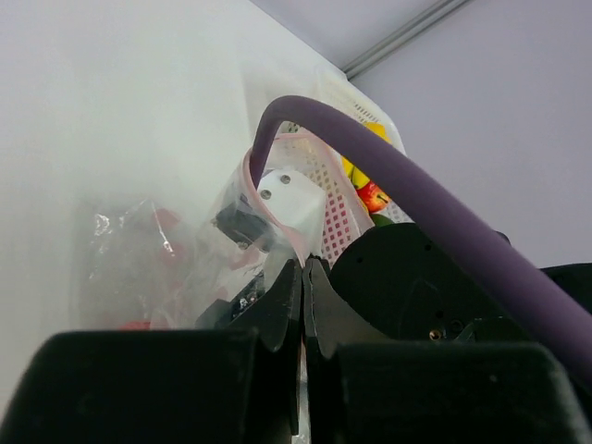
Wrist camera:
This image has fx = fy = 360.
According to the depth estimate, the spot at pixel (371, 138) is 8.1 centimetres from the camera.
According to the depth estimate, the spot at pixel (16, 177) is 26.3 centimetres from the camera.
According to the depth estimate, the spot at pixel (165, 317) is 31.3 centimetres from the camera.
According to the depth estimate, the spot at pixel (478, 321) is 11.3 centimetres from the camera.
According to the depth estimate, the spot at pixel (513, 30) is 70.2 centimetres from the camera.
